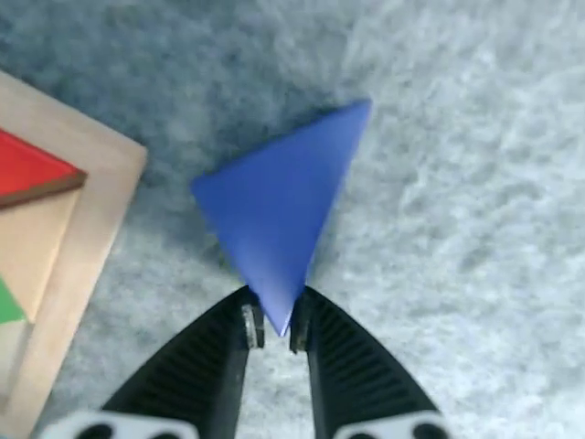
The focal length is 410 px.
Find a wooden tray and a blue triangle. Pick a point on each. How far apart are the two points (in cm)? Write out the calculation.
Wooden tray: at (56, 237), depth: about 10.9 cm
Blue triangle: at (267, 203), depth: about 10.3 cm
Difference in the image plane: about 5.6 cm
Depth difference = 10.9 - 10.3 = 0.6 cm
Distance = sqrt(difference in the image plane^2 + depth difference^2) = sqrt(5.6^2 + 0.6^2) = 5.6 cm
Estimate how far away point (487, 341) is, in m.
0.129
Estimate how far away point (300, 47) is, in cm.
9.5
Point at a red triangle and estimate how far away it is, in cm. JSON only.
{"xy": [33, 174], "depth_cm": 10.1}
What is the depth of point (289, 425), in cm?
14.9
